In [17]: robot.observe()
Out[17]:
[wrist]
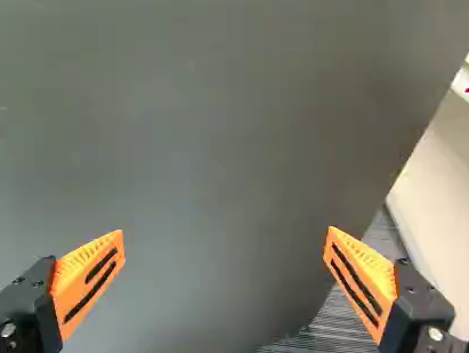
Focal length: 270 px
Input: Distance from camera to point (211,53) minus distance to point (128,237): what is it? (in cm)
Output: -10.7 cm
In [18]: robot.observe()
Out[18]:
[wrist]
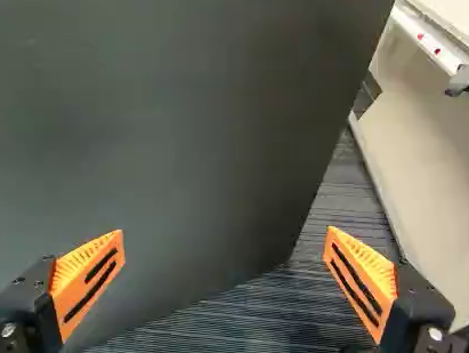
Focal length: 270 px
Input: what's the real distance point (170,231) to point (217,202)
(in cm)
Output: 12.2 cm
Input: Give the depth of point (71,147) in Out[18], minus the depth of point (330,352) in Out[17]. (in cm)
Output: -51.1 cm
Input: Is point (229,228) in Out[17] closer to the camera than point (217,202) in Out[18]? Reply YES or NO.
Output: YES
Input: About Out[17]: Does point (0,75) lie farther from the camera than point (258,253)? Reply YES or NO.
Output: NO
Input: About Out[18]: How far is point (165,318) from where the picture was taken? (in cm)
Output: 90.0 cm
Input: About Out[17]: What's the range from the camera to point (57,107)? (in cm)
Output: 22.5 cm
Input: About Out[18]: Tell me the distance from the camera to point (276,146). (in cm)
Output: 55.3 cm
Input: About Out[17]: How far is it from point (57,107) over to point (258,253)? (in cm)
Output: 41.7 cm
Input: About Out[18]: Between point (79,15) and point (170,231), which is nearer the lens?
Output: point (79,15)
